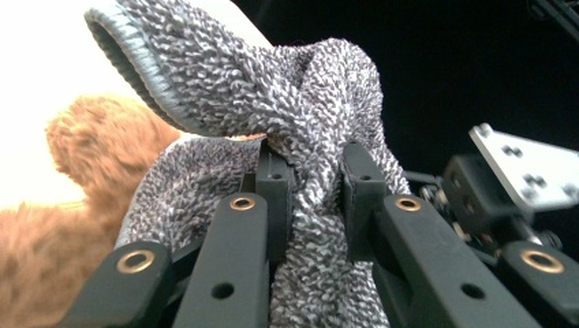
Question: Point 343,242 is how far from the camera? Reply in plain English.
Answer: That's 85 millimeters.

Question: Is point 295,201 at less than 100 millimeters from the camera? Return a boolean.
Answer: True

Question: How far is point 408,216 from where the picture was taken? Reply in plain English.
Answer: I'd estimate 70 millimeters.

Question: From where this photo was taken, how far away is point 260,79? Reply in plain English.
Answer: It's about 83 millimeters away.

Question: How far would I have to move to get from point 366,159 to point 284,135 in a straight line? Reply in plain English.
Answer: That's roughly 26 millimeters.

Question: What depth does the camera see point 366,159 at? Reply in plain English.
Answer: Around 91 millimeters.

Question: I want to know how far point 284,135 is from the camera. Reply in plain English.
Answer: Roughly 89 millimeters.

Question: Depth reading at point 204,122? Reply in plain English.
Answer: Close to 88 millimeters.

